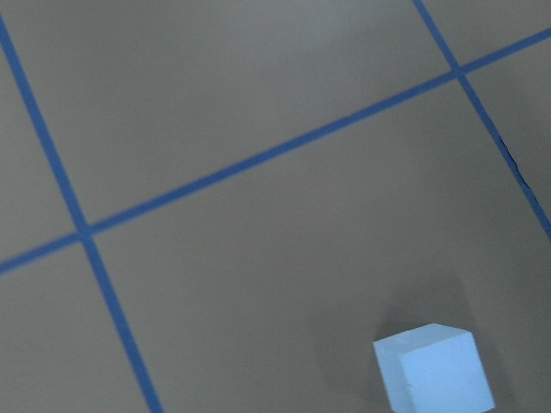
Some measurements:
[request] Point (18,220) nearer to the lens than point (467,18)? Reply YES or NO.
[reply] YES
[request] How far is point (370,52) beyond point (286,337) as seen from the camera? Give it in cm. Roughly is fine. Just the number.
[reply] 6
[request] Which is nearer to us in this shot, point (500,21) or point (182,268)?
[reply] point (182,268)
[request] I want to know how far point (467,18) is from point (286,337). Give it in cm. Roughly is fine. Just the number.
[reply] 40
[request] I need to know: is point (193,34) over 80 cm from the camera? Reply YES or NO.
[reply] NO
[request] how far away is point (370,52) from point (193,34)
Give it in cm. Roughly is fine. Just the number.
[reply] 19
